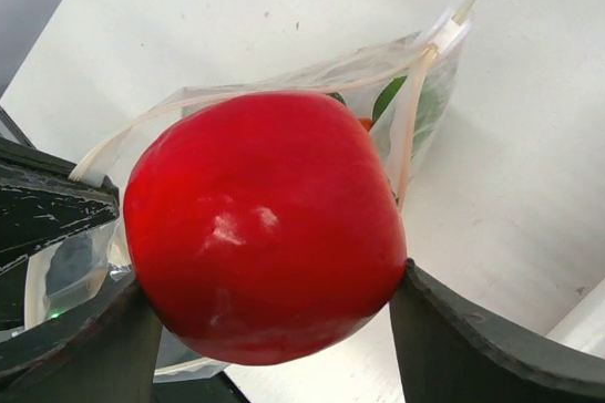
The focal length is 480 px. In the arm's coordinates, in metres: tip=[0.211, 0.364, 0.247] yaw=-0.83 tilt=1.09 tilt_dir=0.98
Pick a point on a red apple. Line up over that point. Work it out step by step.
Red apple: pixel (266, 227)
Going straight down, the gripper lands at: (278, 270)
Gap right in the image ≈ 0.017 m, ignoring height (the point only appears left of the landing spot because of the viewpoint)
Gap up in the image ≈ 0.007 m
Image right, in the arm's axes = (cos(yaw), sin(yaw)) = (cos(-0.83), sin(-0.83)) = (0.675, -0.738)
Image up, in the arm's axes = (-sin(yaw), cos(yaw)) = (0.738, 0.675)
Move = gap right × image right + gap up × image up = 0.017 × (0.675, -0.738) + 0.007 × (0.738, 0.675) = (0.017, -0.008) m
Goal = tip + move = (0.211, 0.364) + (0.017, -0.008) = (0.228, 0.356) m
Length of the move = √(0.017² + (-0.008)²) = 0.019 m
Lined up to begin with (within 0.02 m)? 0.019 < 0.02, so yes
